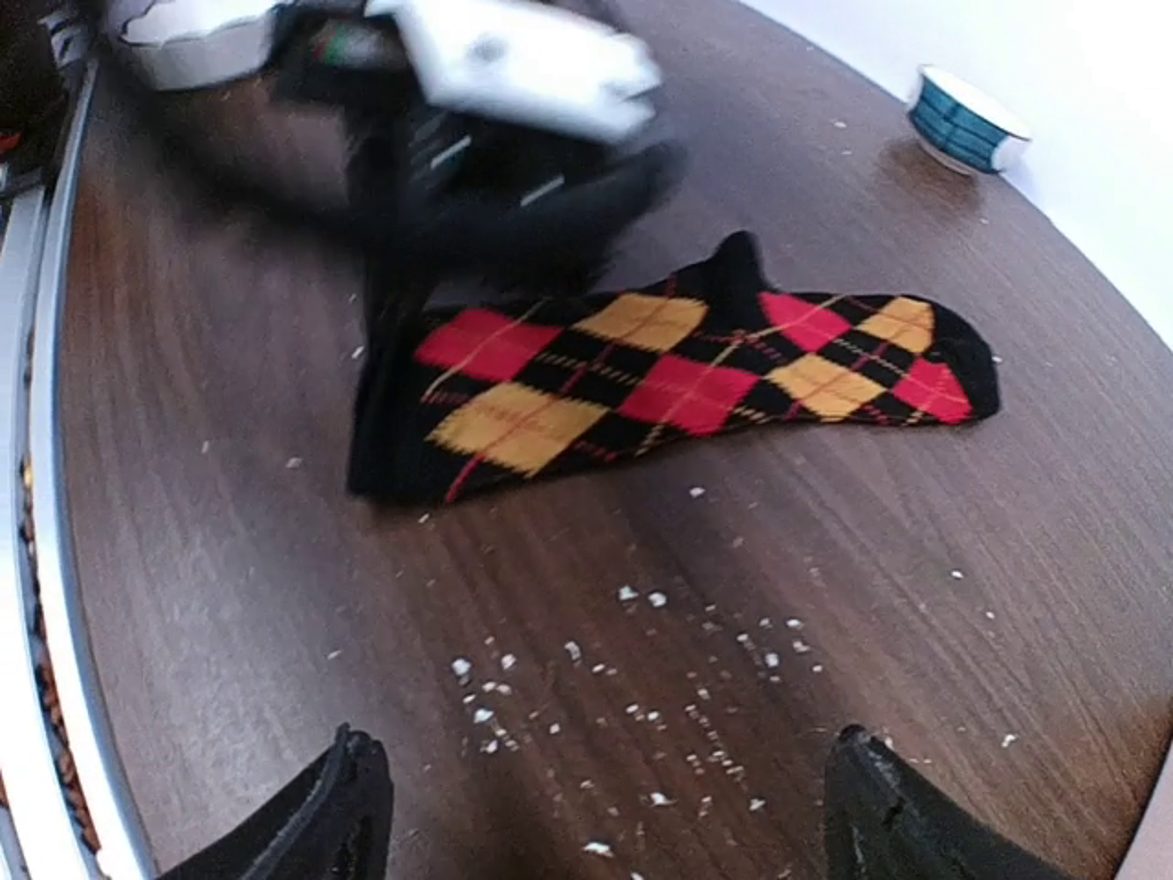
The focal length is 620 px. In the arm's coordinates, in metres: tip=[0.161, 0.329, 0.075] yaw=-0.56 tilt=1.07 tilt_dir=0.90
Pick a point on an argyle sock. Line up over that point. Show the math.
Argyle sock: at (515, 393)
Spot straight below the gripper: (560, 796)
Error right in the picture ~ -0.018 m
Error up in the picture ~ 0.125 m
Picture right, in the arm's axes = (cos(yaw), sin(yaw)) = (cos(-0.56), sin(-0.56)) = (0.847, -0.531)
Picture up, in the arm's axes = (-sin(yaw), cos(yaw)) = (0.531, 0.847)
Move = error right * picture right + error up * picture up = -0.018 * (0.847, -0.531) + 0.125 * (0.531, 0.847) = (0.051, 0.115) m
Target = tip + move = (0.161, 0.329) + (0.051, 0.115) = (0.212, 0.444) m
Length of the move = sqrt(0.051**2 + 0.115**2) = 0.126 m
Lined up before moving (within 0.02 m)? 0.126 >= 0.02, so no
